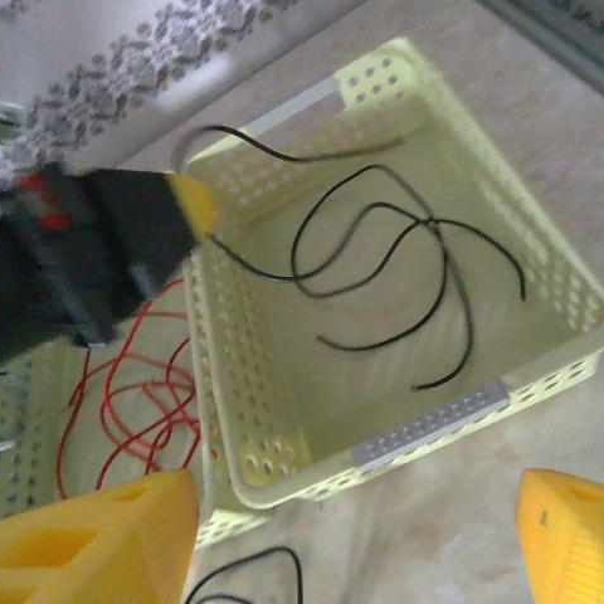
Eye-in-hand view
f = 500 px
How deep is the yellow basket located at (316, 418) relative to the fingertips, in the gripper's pointing direction? (in millimeters)
Answer:
207 millimeters
Estimate the left/right move needed to align the gripper with the yellow basket located at (316, 418). (in millimeters)
Answer:
26 millimeters to the left
